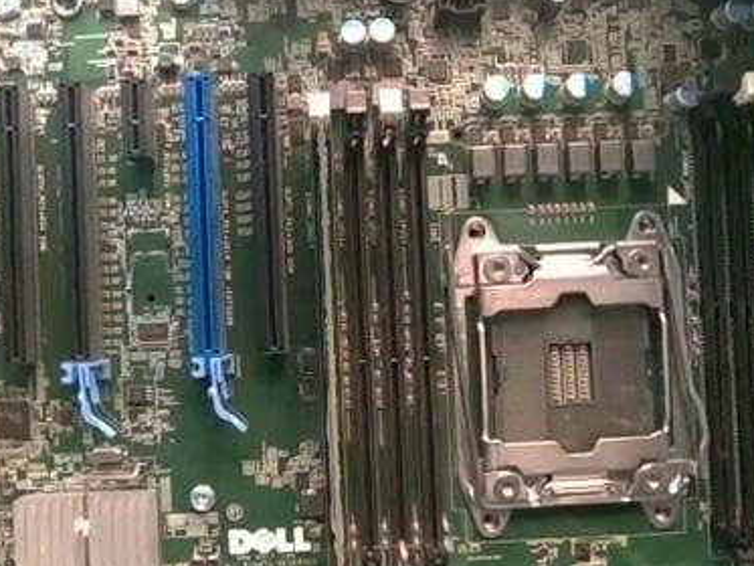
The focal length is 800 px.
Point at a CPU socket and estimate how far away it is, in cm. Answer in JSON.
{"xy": [564, 344], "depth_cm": 26.0}
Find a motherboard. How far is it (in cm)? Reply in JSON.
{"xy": [391, 259], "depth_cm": 26.2}
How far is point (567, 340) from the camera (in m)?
0.259
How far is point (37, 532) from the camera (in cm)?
25.0
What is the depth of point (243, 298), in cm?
26.3
